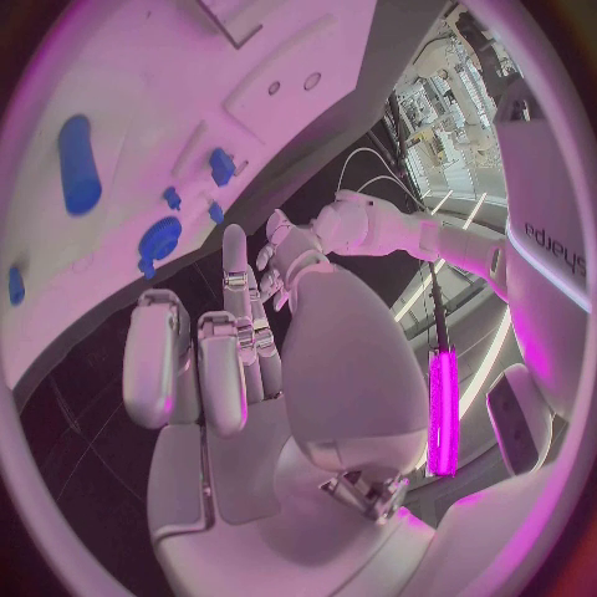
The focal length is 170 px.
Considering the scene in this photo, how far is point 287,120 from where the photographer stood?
167mm

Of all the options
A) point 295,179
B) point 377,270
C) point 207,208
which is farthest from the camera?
point 377,270

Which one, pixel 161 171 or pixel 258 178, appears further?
pixel 258 178

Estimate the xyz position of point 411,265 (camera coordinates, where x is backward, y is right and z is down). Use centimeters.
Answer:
(-124.3, 103.7, -22.9)

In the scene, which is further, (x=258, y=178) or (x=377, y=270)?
(x=377, y=270)

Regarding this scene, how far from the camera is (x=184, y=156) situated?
11.0 centimetres

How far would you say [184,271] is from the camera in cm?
80.4

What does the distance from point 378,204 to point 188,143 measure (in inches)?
13.48

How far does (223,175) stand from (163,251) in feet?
0.378

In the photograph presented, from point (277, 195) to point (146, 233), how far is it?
0.435 m

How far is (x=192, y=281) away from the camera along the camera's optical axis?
0.848 metres

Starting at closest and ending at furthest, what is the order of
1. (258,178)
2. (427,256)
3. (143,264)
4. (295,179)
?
(143,264) < (258,178) < (427,256) < (295,179)

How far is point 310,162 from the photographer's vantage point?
1.352 ft

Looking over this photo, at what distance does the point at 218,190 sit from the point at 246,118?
0.380 ft

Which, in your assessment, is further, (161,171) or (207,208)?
(207,208)

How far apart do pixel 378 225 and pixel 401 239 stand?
0.316ft

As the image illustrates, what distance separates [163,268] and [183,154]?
221mm

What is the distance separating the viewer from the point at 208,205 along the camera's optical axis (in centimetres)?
22.7

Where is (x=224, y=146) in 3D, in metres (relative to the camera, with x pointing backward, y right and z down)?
(-0.135, -0.069, -0.123)

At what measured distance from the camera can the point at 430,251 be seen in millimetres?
372

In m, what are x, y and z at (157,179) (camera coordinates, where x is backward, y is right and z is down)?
(-0.106, -0.120, -0.085)

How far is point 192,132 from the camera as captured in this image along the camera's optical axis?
0.098 metres

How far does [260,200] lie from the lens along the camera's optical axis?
1.378 feet
